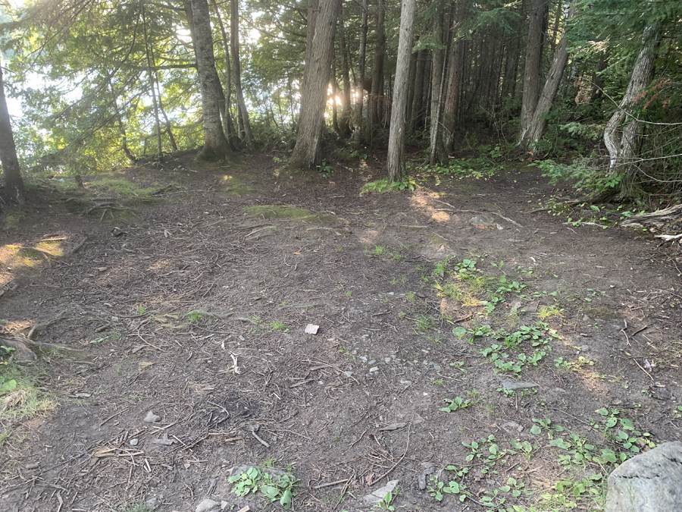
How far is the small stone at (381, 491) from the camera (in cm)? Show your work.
Edges: (363, 501), (398, 481)
True size ~ 25.9 cm
Size in the image = sqrt((398 - 363)**2 + (501 - 481)**2) = 40 px
Focal length ~ 370 px
Distance = focal length * true size / size in the image = 370 * 25.9 / 40 = 239.6 cm
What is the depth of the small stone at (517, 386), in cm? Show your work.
Edges: (501, 384), (538, 386)
True size ~ 32.4 cm
Size in the image = sqrt((538 - 501)**2 + (386 - 384)**2) = 37 px
Distance = focal length * true size / size in the image = 370 * 32.4 / 37 = 324.0 cm
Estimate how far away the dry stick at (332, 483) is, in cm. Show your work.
Edges: (314, 487), (349, 480)
True size ~ 23.7 cm
Size in the image = sqrt((349 - 314)**2 + (487 - 480)**2) = 36 px
Distance = focal length * true size / size in the image = 370 * 23.7 / 36 = 243.6 cm
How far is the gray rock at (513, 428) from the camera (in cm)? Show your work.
Edges: (504, 423), (521, 432)
True size ~ 14.0 cm
Size in the image = sqrt((521 - 504)**2 + (432 - 423)**2) = 19 px
Distance = focal length * true size / size in the image = 370 * 14.0 / 19 = 272.6 cm
